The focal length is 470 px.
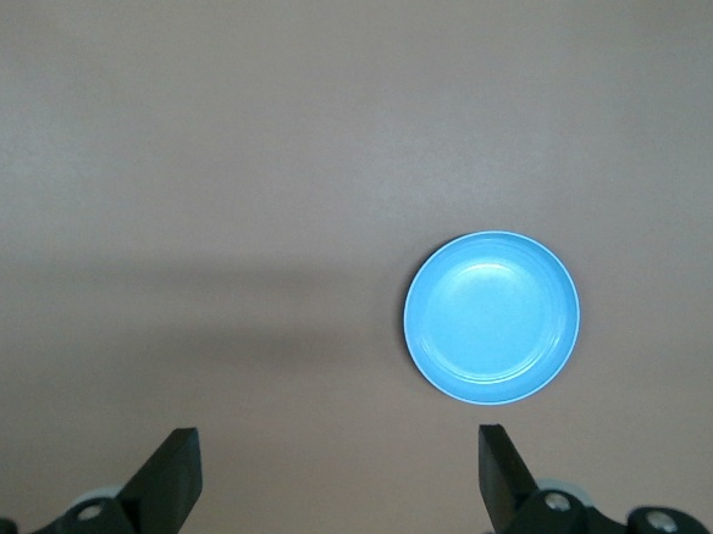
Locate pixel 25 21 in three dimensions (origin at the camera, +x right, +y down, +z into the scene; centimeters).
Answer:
(-35.6, -26.5, 51.2)

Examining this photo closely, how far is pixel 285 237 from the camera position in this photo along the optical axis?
1.754 ft

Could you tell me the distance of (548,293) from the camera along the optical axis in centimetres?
53.4

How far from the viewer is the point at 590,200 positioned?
52.7 centimetres

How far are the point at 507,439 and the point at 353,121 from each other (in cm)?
44.3

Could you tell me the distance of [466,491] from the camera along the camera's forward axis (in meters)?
0.565

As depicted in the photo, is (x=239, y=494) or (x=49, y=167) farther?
(x=239, y=494)

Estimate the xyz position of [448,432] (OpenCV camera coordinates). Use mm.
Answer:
(110, 196, 558)

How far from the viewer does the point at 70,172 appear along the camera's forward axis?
1.735ft

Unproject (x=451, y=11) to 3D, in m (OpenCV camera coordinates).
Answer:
(0.104, -0.280, 0.507)

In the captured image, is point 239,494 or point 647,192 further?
point 239,494

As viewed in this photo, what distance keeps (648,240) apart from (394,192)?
0.982 ft

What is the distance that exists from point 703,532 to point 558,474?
0.539 m

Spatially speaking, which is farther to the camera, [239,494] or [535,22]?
[239,494]

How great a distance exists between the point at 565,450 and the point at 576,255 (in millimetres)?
235

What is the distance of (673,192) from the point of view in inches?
20.66

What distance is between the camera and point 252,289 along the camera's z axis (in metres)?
0.541

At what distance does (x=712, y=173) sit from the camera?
20.55 inches

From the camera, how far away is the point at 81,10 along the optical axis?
1.674ft

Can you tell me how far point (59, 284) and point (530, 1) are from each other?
2.015 feet

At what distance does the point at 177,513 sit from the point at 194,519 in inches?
20.41
